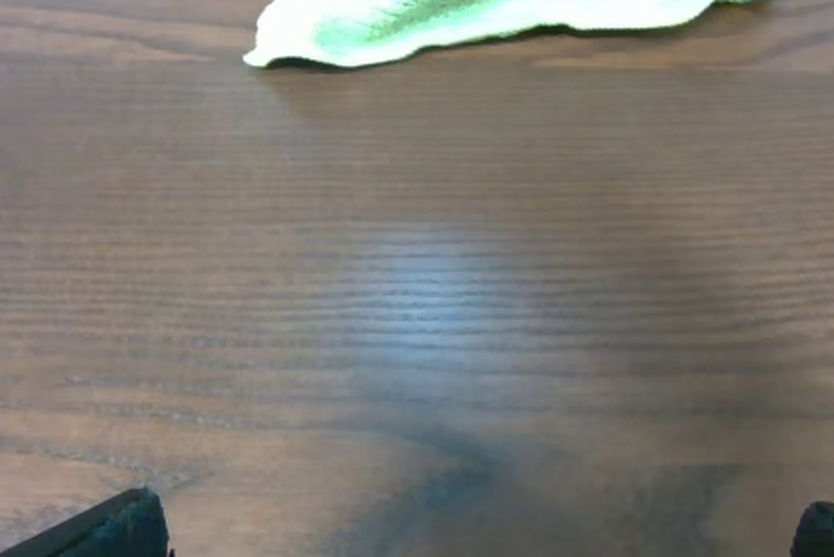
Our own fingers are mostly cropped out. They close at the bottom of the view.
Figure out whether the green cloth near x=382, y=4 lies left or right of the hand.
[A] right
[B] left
[B]
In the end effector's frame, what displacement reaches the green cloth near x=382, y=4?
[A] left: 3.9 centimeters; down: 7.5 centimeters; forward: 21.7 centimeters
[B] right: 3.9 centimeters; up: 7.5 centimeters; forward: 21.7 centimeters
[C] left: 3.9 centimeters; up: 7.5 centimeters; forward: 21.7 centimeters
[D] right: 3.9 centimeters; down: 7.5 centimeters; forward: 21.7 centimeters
[C]
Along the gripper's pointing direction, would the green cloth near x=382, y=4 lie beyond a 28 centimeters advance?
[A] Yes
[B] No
[B]
